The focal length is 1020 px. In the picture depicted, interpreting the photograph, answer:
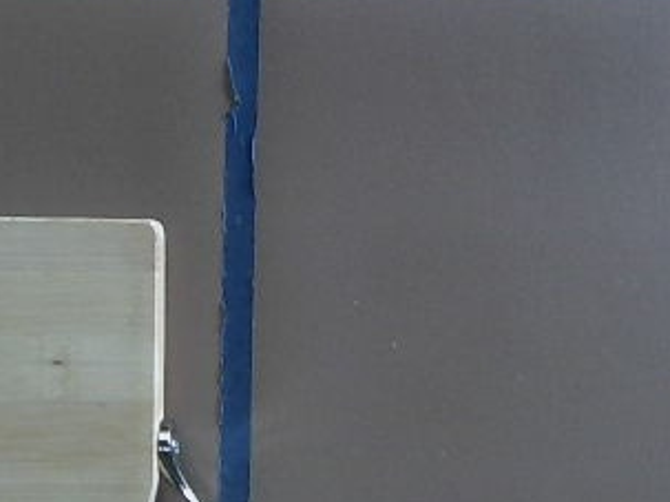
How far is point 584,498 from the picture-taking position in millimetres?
331

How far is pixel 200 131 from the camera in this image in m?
0.323

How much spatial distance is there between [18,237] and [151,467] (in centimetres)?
8.1

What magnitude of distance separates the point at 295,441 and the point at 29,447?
8.2cm

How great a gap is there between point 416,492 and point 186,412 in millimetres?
78

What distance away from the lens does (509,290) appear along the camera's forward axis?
0.327 metres

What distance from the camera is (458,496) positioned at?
33.0 cm

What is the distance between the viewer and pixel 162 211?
32.4 cm

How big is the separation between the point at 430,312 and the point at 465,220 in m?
0.032

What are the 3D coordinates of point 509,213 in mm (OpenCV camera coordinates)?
(56, -12, 326)

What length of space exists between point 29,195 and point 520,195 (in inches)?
6.13

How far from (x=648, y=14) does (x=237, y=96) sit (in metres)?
0.134

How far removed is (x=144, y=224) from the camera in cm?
31.3

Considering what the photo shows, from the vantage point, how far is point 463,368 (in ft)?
1.077

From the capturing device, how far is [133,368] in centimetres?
31.4

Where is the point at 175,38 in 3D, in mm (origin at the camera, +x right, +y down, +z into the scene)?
(-50, -67, 322)

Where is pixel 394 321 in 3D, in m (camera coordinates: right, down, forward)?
(0.019, 0.023, 0.327)

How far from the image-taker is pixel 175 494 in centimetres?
32.6
